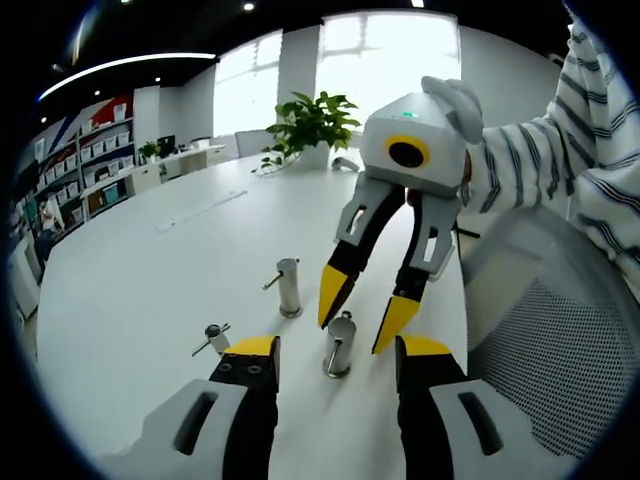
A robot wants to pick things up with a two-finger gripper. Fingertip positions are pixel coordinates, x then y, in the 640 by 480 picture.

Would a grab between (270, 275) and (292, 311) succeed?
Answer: Yes

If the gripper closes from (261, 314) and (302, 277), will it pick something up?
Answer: Yes

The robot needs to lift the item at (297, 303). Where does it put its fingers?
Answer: [[266, 278], [315, 297]]

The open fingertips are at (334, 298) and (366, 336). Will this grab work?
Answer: No

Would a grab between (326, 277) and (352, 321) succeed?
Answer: No

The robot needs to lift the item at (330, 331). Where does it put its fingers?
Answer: [[314, 342], [365, 349]]

